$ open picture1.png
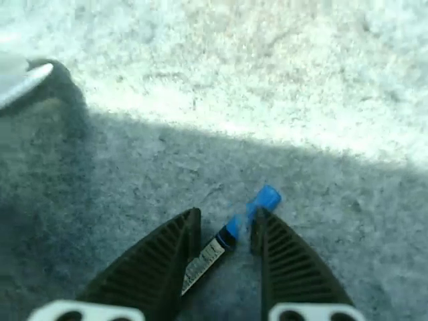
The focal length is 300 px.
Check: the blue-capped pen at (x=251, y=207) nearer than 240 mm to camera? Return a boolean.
True

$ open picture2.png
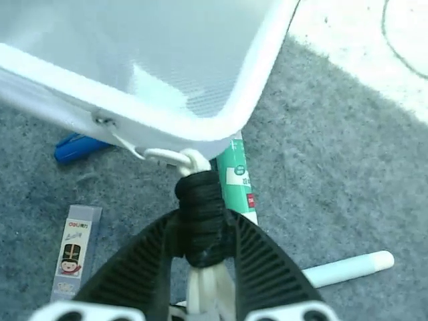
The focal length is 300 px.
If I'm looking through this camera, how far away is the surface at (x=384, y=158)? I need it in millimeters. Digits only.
213

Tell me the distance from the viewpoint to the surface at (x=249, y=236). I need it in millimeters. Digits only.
108

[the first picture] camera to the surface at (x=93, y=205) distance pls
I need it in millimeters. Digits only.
147

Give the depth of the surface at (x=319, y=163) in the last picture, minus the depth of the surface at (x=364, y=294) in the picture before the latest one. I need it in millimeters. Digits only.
82

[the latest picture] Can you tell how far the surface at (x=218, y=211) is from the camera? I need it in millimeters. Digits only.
111

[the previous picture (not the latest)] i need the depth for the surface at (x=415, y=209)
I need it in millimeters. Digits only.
124

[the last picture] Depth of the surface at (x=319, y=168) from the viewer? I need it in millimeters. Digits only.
211

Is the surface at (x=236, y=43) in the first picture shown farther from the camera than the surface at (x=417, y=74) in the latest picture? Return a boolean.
False

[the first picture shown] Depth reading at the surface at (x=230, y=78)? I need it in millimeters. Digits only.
135

